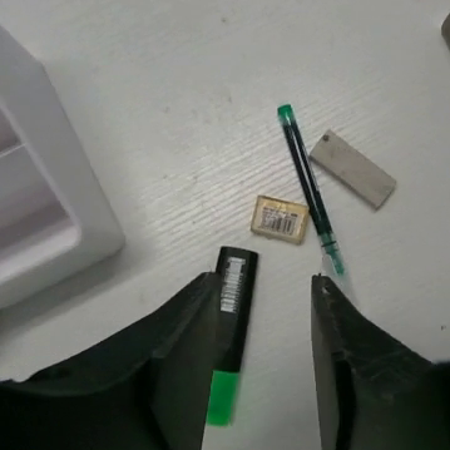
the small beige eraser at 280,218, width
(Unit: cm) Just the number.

2.3

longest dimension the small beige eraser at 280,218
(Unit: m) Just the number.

0.033

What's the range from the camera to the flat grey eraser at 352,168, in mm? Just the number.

303

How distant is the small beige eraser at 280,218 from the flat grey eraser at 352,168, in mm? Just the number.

55

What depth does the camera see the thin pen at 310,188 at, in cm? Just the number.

30.7

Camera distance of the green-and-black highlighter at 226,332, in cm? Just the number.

29.0

